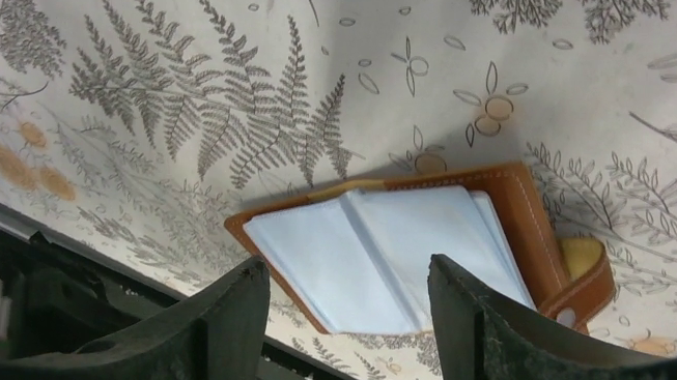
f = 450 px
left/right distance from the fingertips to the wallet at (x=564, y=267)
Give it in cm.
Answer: Roughly 8.6 centimetres to the right for the wallet at (x=564, y=267).
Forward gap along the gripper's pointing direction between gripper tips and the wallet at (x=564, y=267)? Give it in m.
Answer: Around 0.014 metres forward.
